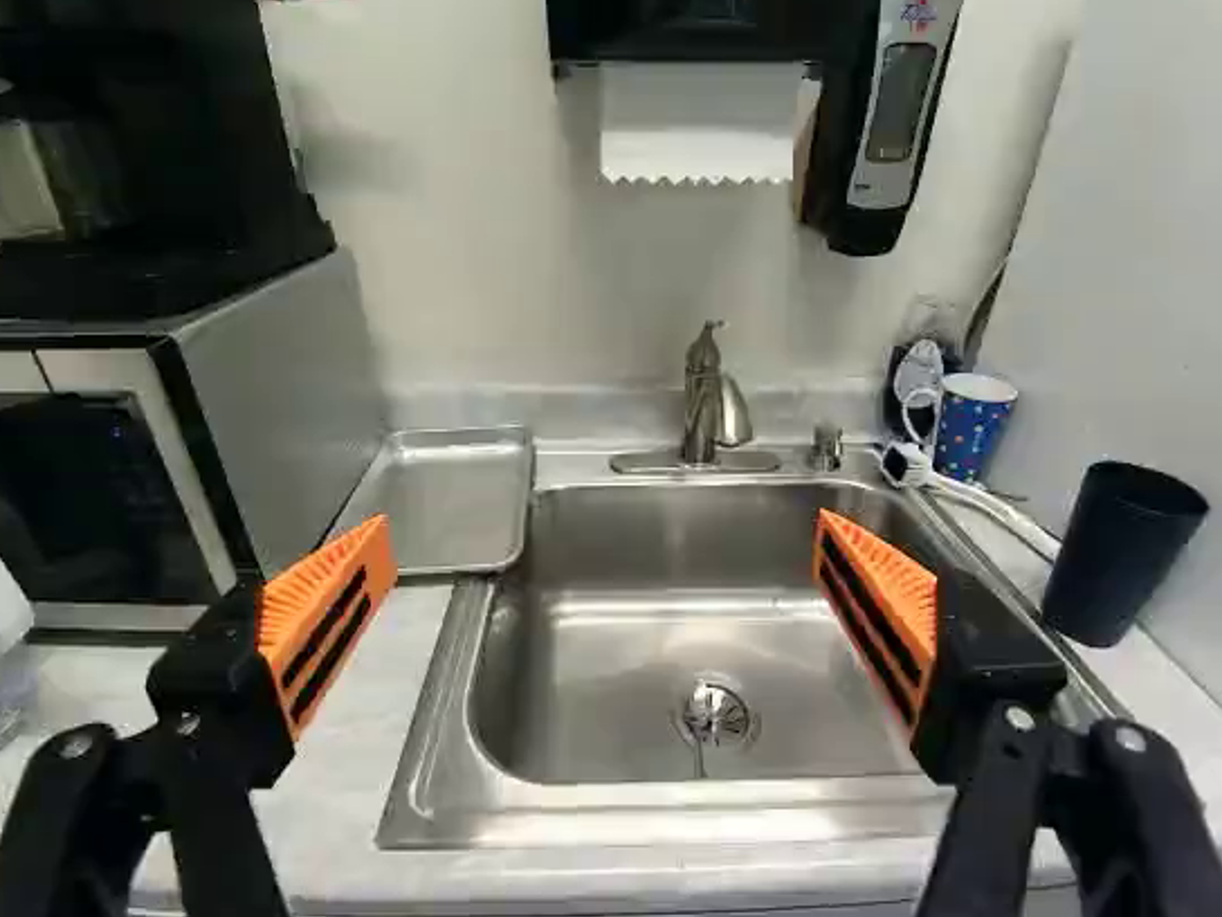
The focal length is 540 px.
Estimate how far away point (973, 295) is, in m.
0.812
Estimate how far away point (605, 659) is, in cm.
61.8
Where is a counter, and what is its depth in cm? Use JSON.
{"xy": [356, 830], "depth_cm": 39.1}
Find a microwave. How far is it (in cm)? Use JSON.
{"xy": [279, 421], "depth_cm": 55.0}
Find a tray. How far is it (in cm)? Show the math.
Position in the image: (450, 504)
Edges: (348, 507), (529, 498)
Span in pixels = √((529 - 348)² + (507 - 498)²) = 181 px
Real span ≈ 23.5 cm
Depth = focal length × real span / span in pixels = 540 × 23.5 / 181 = 70.1 cm
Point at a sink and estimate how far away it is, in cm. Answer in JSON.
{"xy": [511, 825], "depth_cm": 39.3}
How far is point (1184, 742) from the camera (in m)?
0.435
